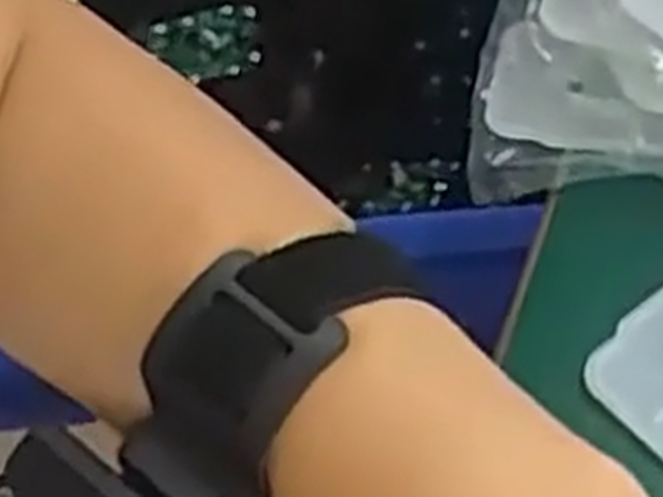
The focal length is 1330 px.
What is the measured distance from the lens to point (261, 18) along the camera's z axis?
631 mm

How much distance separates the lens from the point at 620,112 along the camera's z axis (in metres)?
0.348

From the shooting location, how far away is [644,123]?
34.3cm

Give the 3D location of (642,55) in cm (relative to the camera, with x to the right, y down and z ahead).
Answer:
(8.0, -5.0, 33.4)

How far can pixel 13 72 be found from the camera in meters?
0.303

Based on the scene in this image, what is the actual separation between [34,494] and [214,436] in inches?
1.73

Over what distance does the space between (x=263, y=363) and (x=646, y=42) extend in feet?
0.454

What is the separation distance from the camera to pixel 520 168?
0.355 m

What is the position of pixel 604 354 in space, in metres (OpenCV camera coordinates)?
(0.066, 0.026, 0.321)

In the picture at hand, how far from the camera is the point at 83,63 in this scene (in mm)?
308

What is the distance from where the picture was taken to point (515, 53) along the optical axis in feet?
1.184

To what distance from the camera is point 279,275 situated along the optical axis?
273 millimetres

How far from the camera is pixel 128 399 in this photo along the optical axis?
298 mm

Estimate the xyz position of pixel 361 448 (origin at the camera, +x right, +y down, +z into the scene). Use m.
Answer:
(0.006, 0.037, 0.253)
